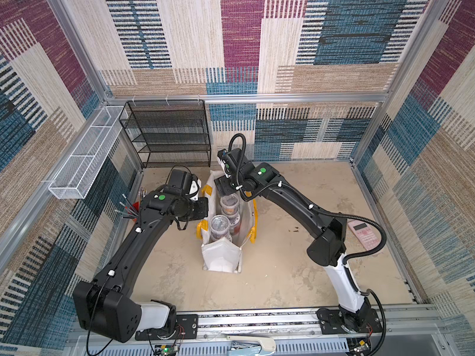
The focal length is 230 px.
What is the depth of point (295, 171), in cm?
120.7
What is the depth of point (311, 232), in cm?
54.8
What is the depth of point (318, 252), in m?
0.550
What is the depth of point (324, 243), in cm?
51.2
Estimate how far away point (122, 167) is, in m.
1.105
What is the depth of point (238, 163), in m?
0.627
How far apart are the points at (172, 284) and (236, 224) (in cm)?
32.6
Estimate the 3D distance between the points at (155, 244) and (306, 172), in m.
0.902
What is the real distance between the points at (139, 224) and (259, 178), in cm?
30.6
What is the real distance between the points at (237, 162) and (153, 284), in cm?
57.7
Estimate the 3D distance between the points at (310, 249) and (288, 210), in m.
0.113
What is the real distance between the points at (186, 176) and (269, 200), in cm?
23.6
